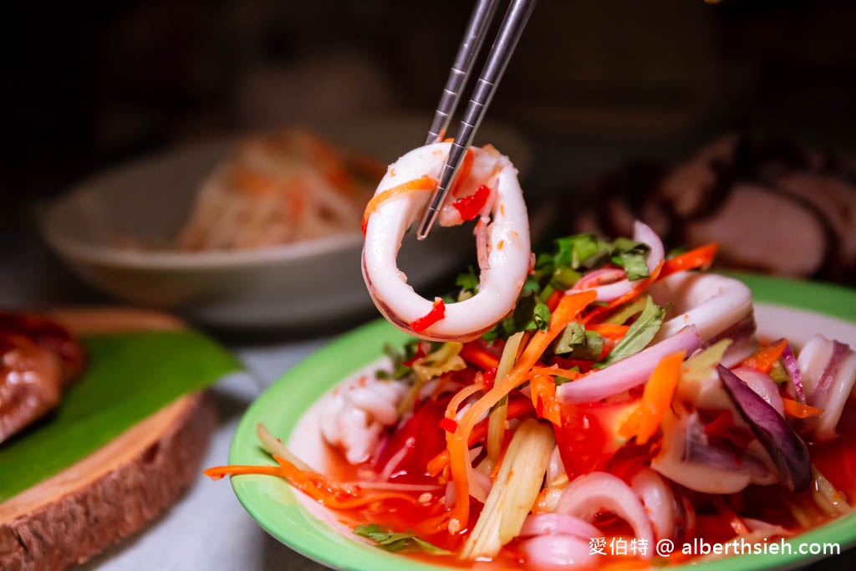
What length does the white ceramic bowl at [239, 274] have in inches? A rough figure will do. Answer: 8
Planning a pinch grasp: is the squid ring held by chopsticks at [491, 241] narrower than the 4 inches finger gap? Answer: Yes
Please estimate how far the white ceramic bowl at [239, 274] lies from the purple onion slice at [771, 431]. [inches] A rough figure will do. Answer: 10
